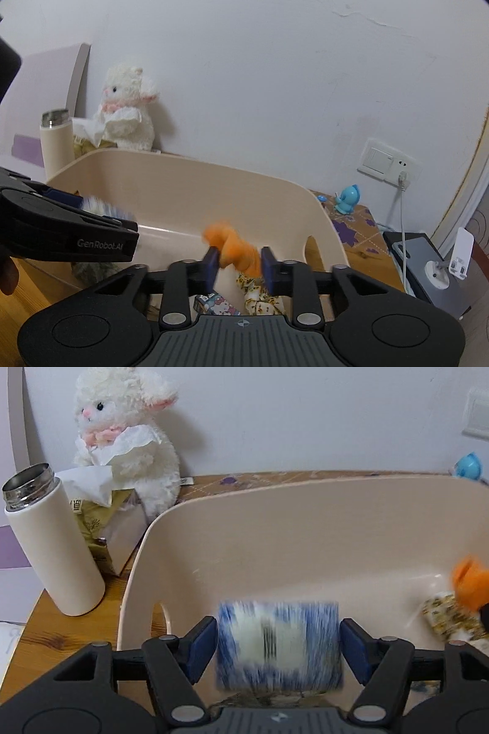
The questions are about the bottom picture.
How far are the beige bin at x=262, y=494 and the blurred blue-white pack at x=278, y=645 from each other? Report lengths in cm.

My estimate is 13.0 centimeters.

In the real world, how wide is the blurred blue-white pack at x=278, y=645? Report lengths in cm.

Probably around 5.5 centimeters.

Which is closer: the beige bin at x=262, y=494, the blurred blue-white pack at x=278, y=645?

Should be the blurred blue-white pack.

